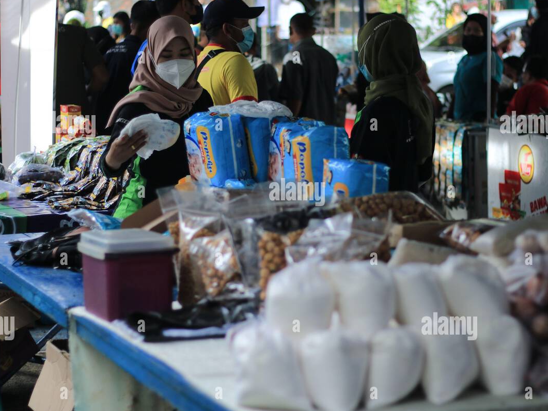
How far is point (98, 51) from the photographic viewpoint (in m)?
7.30

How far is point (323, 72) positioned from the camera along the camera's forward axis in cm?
868

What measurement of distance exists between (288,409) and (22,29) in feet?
18.0

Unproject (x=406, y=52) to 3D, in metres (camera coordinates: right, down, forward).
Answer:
(0.61, -0.71, 3.74)

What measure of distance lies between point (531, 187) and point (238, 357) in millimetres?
5170

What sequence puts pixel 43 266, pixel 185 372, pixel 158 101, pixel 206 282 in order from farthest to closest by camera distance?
pixel 158 101, pixel 43 266, pixel 206 282, pixel 185 372

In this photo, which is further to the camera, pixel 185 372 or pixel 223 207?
pixel 223 207

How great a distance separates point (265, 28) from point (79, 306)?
13.3 meters

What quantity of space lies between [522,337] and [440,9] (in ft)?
55.9

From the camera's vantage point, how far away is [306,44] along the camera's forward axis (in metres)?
8.71

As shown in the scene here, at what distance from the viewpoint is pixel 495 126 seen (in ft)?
21.8

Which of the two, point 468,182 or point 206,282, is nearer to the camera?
point 206,282

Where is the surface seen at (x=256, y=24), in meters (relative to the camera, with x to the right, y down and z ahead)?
(-0.30, -3.18, 14.28)

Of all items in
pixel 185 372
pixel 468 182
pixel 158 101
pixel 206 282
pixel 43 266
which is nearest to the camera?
pixel 185 372

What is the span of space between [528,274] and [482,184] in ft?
18.6

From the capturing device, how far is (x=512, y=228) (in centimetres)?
192

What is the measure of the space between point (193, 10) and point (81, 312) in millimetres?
2551

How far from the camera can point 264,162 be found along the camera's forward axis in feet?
10.0

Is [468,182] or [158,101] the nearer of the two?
[158,101]

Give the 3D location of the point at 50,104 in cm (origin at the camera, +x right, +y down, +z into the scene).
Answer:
(-166, -75, 610)

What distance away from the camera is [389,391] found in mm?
1447

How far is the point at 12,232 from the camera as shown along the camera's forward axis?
398 centimetres

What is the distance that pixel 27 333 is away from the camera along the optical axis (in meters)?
4.00
